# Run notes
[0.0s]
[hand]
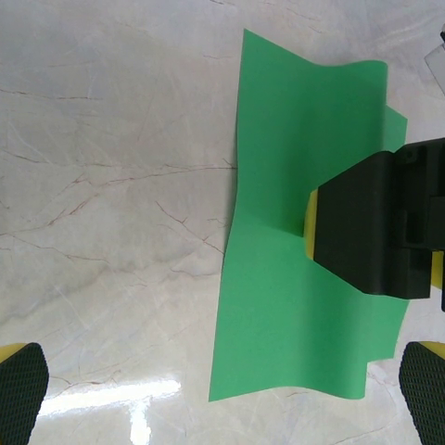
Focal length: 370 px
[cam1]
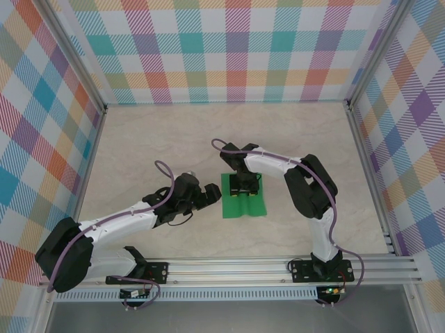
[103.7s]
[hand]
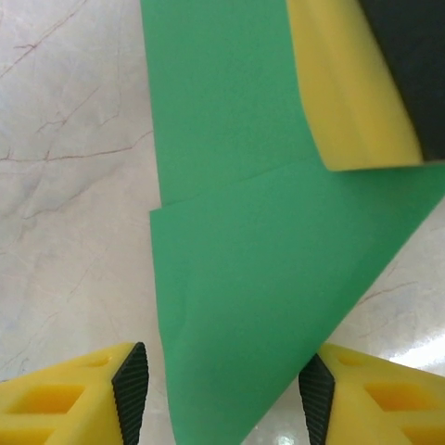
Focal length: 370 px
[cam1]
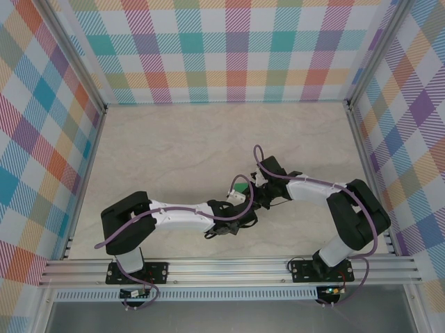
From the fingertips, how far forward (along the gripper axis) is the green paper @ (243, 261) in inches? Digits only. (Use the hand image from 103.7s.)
0.7

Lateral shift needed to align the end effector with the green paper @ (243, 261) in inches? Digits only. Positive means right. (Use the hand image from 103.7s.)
0.2

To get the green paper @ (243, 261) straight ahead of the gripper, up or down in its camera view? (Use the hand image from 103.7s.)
up

